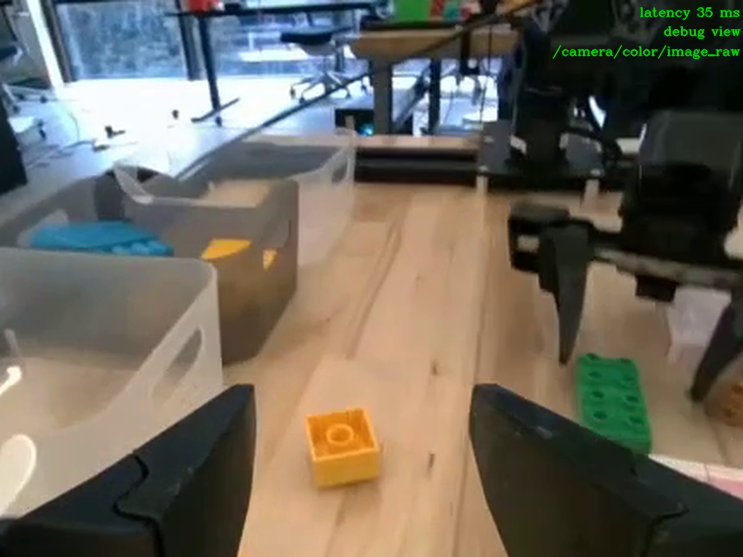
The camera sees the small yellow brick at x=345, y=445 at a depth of 11 inches.
